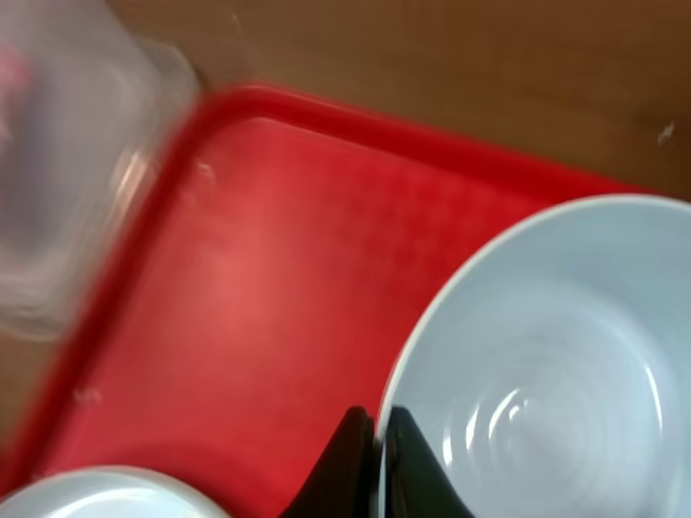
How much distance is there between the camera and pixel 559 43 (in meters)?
0.254

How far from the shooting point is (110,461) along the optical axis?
0.799 feet

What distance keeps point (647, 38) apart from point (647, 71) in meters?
0.021

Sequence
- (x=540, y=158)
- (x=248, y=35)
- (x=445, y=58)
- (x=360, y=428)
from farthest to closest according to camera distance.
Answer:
(x=248, y=35) > (x=445, y=58) > (x=540, y=158) > (x=360, y=428)

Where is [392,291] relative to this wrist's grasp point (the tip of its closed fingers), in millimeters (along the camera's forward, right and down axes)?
(141, 18, -18)

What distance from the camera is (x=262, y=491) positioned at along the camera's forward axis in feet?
0.736

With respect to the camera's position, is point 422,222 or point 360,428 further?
point 422,222

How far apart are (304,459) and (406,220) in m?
0.128

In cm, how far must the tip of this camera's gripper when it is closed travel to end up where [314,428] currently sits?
14.2

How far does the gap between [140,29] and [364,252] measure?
217mm

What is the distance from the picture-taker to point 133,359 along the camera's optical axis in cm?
25.5

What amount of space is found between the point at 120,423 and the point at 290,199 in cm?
14.6

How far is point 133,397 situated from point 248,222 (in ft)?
0.358

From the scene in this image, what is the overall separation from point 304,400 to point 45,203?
0.196 metres

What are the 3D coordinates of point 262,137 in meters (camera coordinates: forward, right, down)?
(0.272, -0.047, -0.070)

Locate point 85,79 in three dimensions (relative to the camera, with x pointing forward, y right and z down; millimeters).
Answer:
(307, -165, -114)

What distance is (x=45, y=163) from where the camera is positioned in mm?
295

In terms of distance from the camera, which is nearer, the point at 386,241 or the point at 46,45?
the point at 386,241

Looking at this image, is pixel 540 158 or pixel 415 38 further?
pixel 415 38

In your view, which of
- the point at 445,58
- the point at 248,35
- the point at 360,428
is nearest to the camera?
the point at 360,428

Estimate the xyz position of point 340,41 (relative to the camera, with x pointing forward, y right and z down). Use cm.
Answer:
(28.3, -0.3, -13.2)

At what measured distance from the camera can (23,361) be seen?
0.886 feet

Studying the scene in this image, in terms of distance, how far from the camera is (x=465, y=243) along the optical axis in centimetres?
23.3

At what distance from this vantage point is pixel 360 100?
0.269 metres

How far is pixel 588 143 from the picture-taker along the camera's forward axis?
23.6 centimetres

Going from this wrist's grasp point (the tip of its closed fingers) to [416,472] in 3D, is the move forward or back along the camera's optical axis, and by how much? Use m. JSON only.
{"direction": "back", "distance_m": 0.030}

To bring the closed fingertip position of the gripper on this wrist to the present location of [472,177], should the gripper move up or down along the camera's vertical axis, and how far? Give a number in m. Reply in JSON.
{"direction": "up", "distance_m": 0.077}
